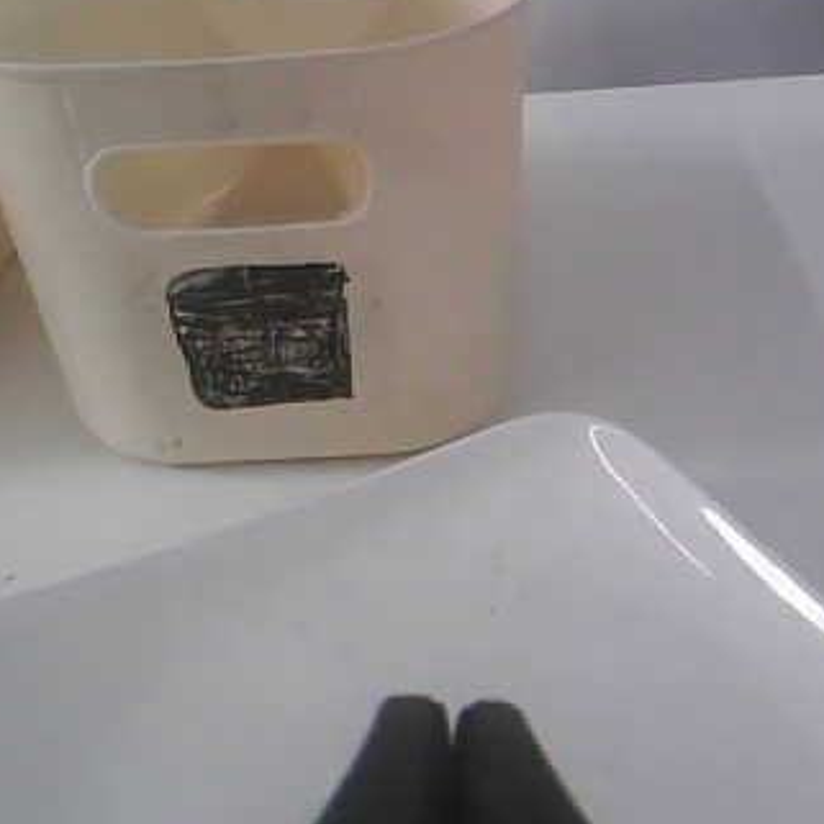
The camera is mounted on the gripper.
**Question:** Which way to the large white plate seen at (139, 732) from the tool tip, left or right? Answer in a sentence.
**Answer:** Horizontally, the large white plate seen at (139, 732) is offset from the gripper to the left.

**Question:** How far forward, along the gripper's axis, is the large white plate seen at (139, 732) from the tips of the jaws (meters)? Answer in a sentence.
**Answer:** The approach depth from the fingertips to the large white plate seen at (139, 732) is about 0.183 m.

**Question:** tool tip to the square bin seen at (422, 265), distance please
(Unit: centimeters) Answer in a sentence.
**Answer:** The separation between the fingertips and the square bin seen at (422, 265) measures 25.9 cm.

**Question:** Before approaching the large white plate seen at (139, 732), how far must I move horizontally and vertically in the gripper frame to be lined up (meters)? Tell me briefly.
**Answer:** Move 0.077 m to the left and 0.114 m down.

